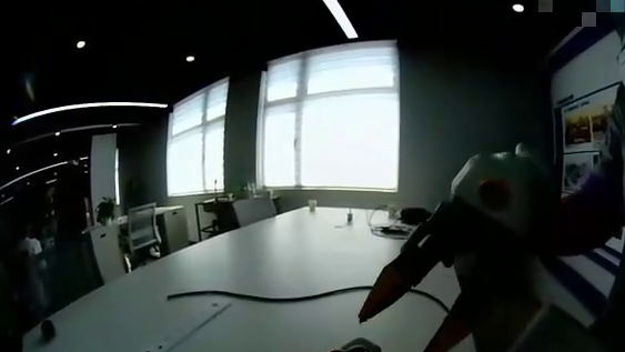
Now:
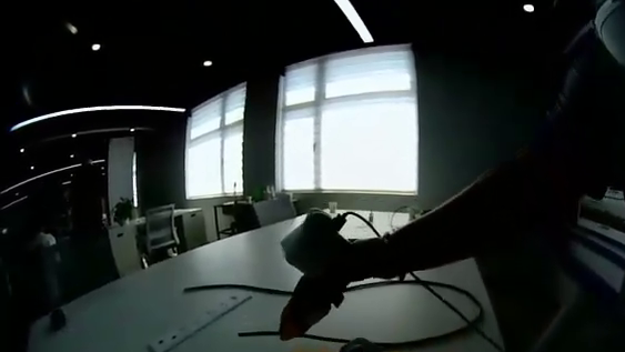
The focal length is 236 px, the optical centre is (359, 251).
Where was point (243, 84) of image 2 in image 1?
[226, 80]
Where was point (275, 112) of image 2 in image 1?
[257, 108]
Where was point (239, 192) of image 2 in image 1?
[219, 189]
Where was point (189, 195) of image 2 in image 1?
[170, 193]
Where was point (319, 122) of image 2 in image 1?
[300, 118]
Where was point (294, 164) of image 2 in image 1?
[275, 161]
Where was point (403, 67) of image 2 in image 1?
[387, 63]
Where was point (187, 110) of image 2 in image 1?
[169, 106]
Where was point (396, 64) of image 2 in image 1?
[380, 60]
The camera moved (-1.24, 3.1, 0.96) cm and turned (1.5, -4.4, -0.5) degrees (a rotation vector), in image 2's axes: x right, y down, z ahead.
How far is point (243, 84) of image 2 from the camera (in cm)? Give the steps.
Match in image 1: (226, 80)
Lens distortion: too large to triangulate
Depth ~ 292.5 cm
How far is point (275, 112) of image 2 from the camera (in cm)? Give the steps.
Match in image 1: (257, 108)
Lens distortion: too large to triangulate
Depth ~ 276.5 cm
